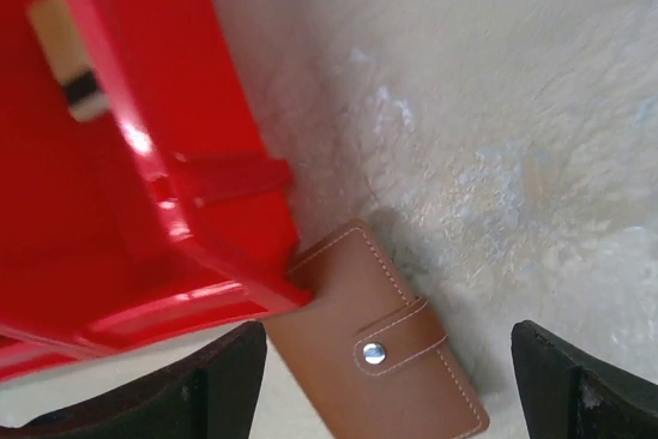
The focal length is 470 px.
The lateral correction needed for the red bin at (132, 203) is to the left.
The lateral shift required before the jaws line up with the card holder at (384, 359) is 0.2 centimeters to the left.
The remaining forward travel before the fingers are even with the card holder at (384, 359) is 1.7 centimeters.
